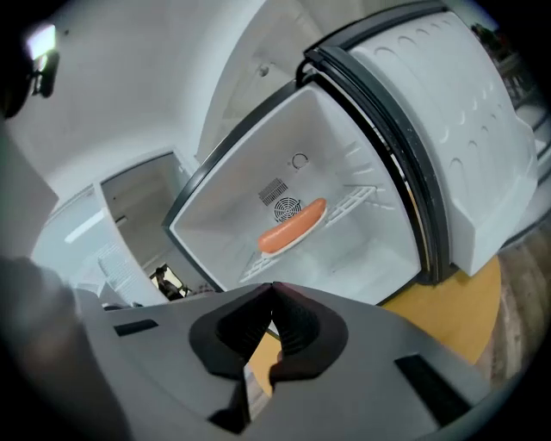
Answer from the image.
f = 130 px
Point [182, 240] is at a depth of 0.238 m.
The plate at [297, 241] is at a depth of 0.243 m.
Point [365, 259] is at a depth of 0.328 m.
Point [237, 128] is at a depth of 0.167 m.
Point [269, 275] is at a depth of 0.402 m.
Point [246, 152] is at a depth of 0.202 m.
